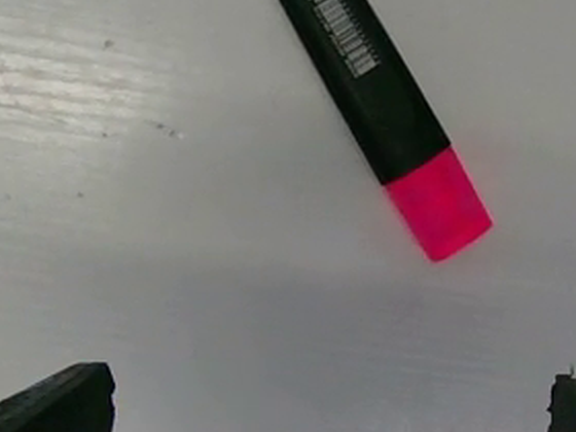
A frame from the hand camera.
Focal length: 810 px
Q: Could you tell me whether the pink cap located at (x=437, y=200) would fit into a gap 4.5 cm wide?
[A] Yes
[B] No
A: [A]
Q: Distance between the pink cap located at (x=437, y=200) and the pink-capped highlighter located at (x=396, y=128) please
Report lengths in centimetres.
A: 2.7 cm
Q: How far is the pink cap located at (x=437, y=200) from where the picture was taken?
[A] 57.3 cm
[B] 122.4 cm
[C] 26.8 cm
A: [C]
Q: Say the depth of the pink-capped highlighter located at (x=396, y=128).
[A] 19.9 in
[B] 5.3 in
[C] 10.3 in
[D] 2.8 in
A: [C]
